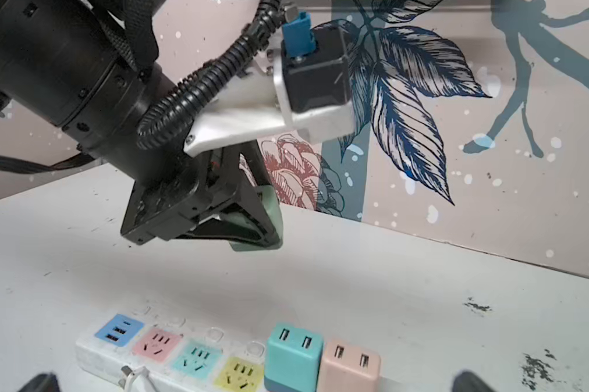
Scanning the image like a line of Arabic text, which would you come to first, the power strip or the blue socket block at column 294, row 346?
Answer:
the blue socket block
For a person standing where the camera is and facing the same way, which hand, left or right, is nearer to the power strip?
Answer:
left
